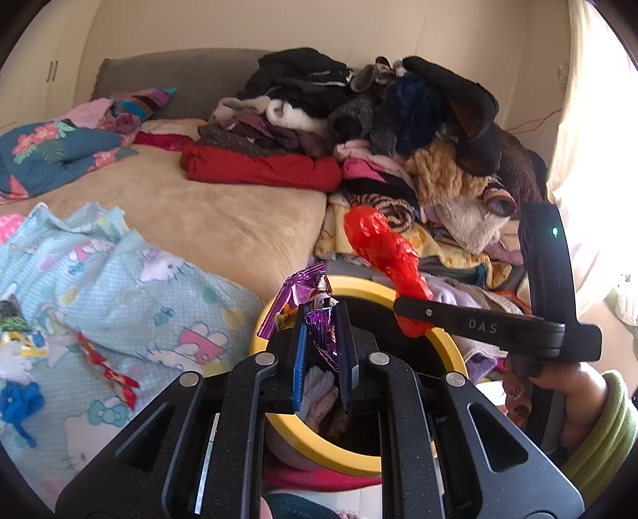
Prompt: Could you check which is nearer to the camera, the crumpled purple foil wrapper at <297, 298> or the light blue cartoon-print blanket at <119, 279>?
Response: The crumpled purple foil wrapper.

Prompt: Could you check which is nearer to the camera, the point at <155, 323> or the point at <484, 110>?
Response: The point at <155, 323>.

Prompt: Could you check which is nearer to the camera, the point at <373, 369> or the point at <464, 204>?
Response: The point at <373, 369>.

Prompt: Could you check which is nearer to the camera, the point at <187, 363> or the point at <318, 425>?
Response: The point at <187, 363>.

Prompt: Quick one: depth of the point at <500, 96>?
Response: 112.1 cm.

